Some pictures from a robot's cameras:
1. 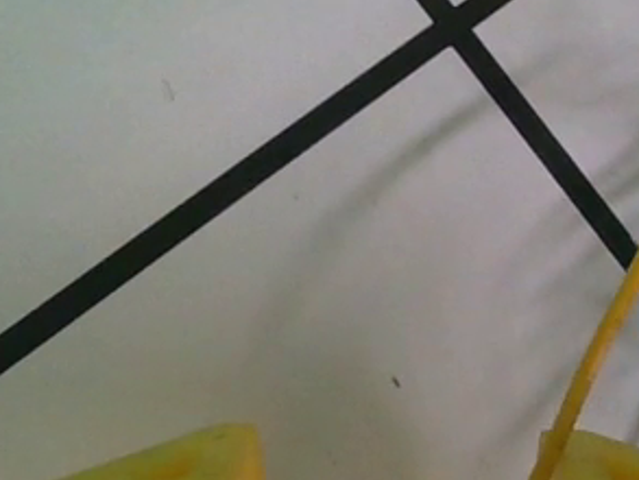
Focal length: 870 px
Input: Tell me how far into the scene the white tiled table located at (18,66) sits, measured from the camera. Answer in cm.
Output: approx. 11.0 centimeters
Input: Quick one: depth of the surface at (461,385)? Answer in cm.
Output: approx. 11.4 centimeters
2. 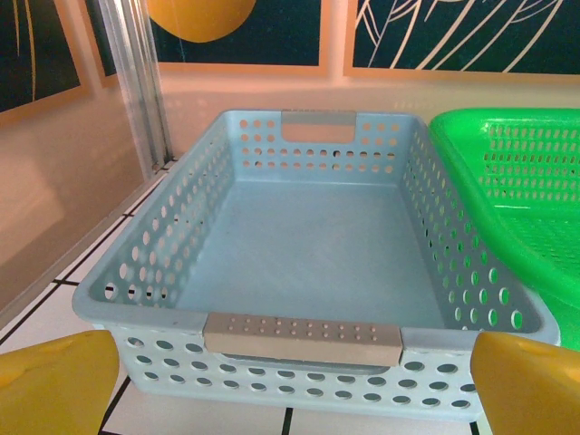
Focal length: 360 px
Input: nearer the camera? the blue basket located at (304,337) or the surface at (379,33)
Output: the blue basket located at (304,337)
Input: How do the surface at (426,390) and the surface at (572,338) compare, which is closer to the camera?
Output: the surface at (426,390)
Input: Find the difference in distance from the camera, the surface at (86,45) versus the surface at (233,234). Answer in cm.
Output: approx. 6.9 centimeters
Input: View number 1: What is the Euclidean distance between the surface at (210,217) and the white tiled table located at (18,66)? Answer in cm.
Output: approx. 3.1 centimeters
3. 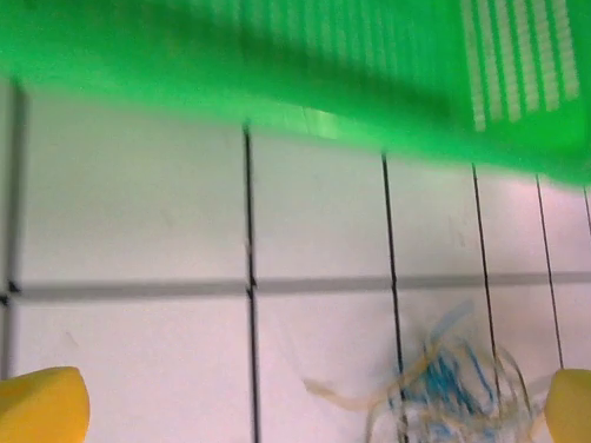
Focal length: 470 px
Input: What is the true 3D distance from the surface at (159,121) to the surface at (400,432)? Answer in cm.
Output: approx. 21.4 centimeters
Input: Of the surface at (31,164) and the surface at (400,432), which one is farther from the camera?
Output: the surface at (400,432)
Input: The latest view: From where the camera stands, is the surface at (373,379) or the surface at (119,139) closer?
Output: the surface at (119,139)
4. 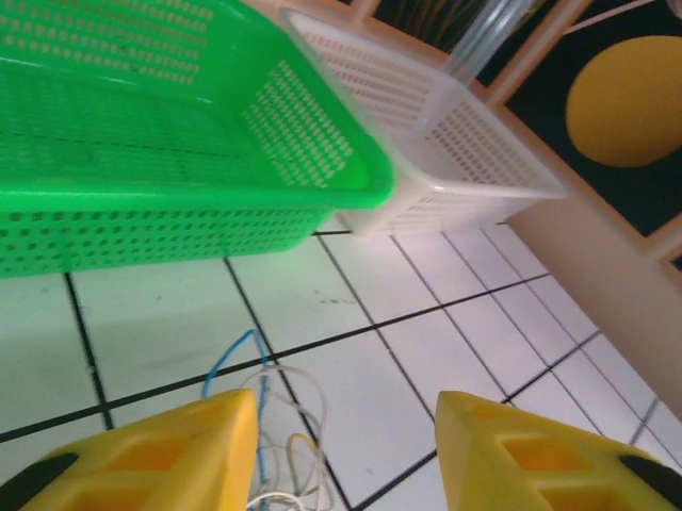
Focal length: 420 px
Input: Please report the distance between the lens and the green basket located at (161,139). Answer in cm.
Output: approx. 34.4 centimeters
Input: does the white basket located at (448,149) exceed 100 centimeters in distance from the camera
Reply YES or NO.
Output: NO
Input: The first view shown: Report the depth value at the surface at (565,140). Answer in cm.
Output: approx. 11.8 centimeters
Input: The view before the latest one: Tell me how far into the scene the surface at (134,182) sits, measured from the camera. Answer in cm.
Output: approx. 20.1 centimeters
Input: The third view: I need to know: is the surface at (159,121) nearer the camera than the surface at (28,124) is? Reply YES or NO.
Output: NO
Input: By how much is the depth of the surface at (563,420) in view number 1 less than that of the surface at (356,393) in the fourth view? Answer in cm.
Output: 18.8 centimeters
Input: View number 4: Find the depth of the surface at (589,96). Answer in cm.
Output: approx. 62.4 centimeters
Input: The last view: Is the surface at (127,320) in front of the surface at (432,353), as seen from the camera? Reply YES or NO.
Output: YES
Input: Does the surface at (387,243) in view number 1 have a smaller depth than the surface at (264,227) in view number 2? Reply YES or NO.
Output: YES
